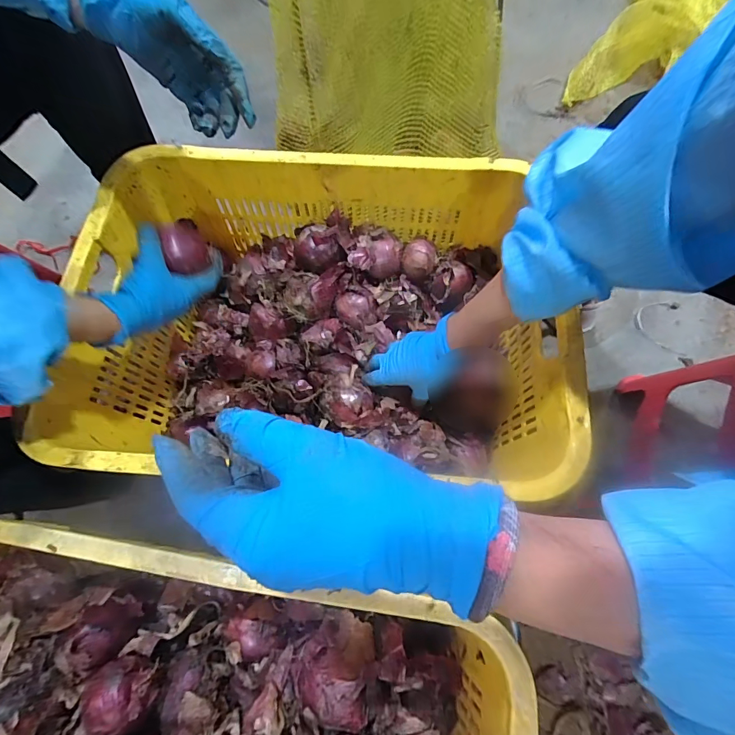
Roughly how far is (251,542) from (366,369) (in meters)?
0.448

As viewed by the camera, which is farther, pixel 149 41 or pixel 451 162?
pixel 451 162

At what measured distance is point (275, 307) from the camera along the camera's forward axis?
613 millimetres

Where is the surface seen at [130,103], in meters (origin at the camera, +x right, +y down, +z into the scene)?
(-0.314, -0.350, 0.527)

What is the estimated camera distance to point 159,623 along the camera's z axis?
472mm

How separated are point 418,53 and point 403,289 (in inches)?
12.17

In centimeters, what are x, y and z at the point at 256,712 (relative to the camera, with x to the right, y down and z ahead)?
(-11.8, 36.7, 42.3)

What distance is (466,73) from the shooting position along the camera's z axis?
1.839ft

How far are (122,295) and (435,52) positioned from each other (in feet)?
1.628

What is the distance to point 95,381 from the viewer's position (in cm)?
50.7

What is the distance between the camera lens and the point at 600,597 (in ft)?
0.499

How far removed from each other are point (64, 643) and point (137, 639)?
71 mm

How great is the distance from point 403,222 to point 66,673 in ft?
2.297

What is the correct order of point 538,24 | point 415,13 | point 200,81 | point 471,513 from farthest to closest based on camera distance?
point 538,24
point 415,13
point 200,81
point 471,513

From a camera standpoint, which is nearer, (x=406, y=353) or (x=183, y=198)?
(x=406, y=353)

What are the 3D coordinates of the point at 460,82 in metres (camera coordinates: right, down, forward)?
(0.132, -0.405, 0.565)

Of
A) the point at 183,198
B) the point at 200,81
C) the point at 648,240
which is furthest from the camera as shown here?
the point at 183,198

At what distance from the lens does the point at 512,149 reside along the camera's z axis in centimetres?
99.9

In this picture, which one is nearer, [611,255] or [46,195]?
[611,255]

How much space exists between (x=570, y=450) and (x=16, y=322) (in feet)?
1.634

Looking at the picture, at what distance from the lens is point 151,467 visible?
0.401 metres

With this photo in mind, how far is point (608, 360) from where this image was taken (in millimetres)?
764

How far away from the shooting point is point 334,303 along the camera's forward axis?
2.051ft
